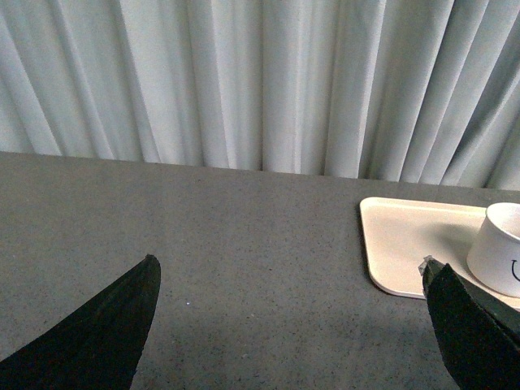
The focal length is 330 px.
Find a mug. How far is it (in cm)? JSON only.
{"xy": [501, 248], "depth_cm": 38.4}
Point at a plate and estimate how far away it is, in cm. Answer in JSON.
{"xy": [406, 244], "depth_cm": 49.3}
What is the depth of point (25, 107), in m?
0.692
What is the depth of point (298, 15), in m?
0.526
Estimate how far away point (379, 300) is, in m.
0.401
